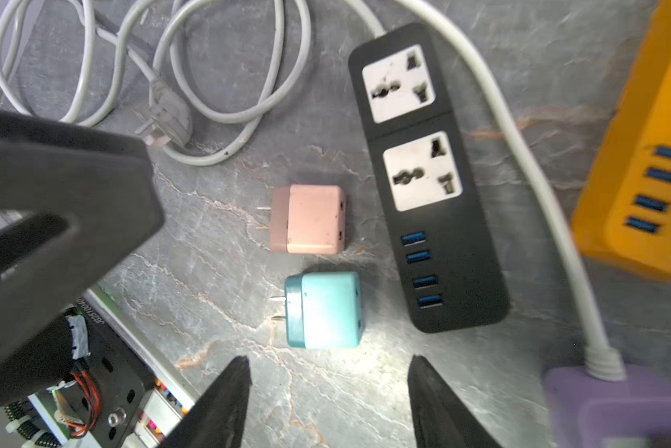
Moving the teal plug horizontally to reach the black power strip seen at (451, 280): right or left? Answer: right
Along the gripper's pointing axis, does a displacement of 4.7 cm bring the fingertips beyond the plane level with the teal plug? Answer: no
